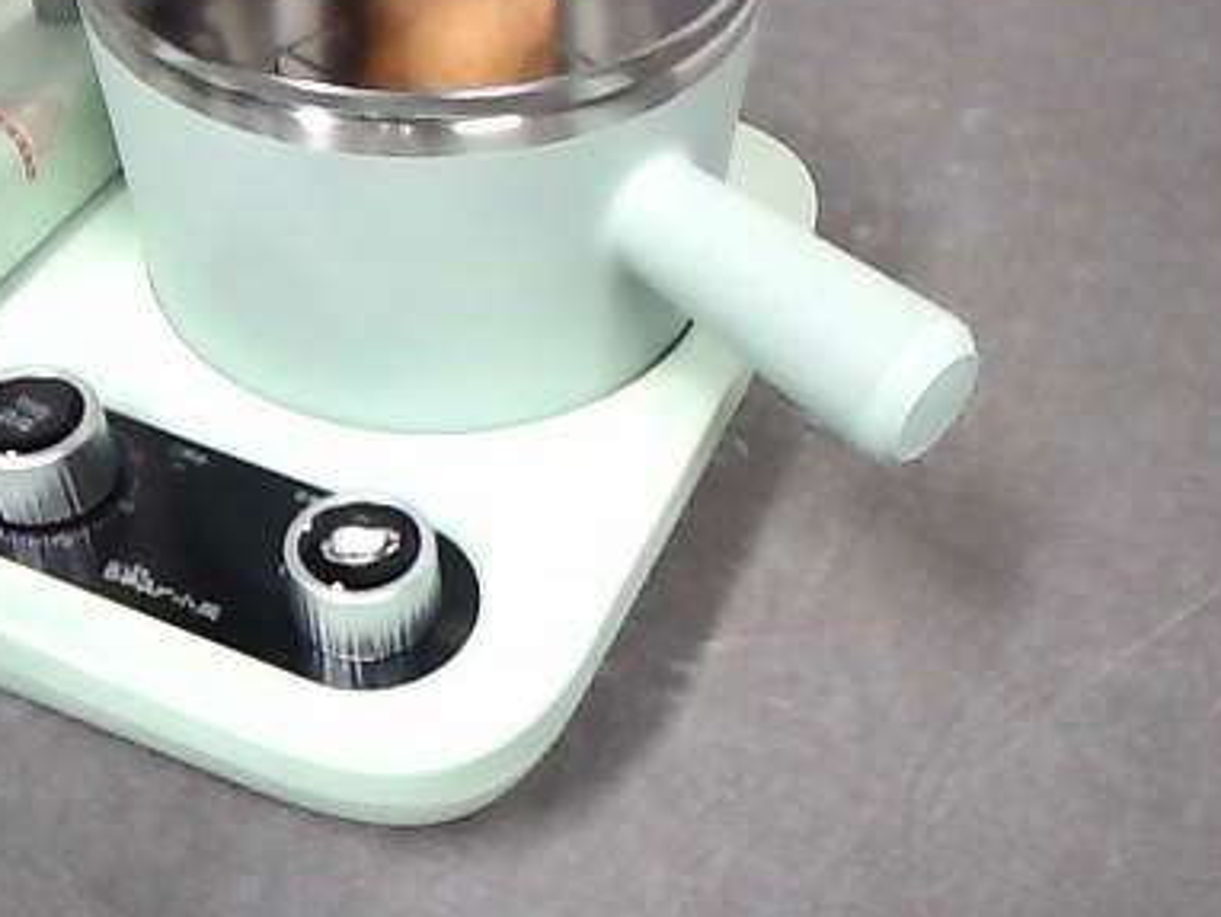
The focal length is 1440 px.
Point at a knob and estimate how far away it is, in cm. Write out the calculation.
Position in the image: (33, 445)
Edge pixels: (0, 374), (73, 520)
Size in the image = √((73 - 0)² + (520 - 374)²) = 163 px
Real size ≈ 3.8 cm
Depth = focal length · real size / size in the image = 1440 · 3.8 / 163 = 33.6 cm
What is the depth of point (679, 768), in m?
0.364
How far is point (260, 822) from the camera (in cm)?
35.0
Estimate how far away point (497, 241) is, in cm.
30.9
